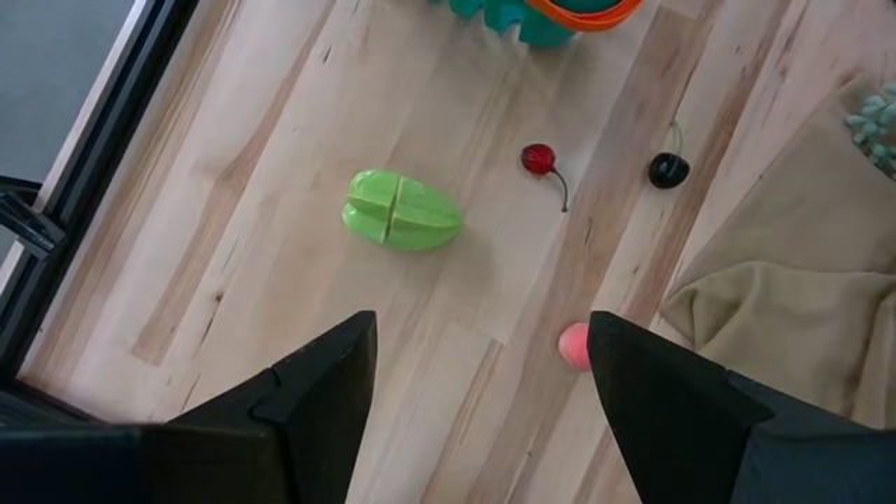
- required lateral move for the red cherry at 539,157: right
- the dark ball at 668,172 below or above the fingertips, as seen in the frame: above
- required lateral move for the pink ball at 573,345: right
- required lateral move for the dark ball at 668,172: right
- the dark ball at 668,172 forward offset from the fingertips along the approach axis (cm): 21.6
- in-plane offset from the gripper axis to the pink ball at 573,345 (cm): 7.1 right; 10.5 down
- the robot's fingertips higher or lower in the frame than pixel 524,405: higher
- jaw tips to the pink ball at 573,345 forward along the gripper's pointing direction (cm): 17.0
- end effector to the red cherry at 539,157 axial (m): 0.224
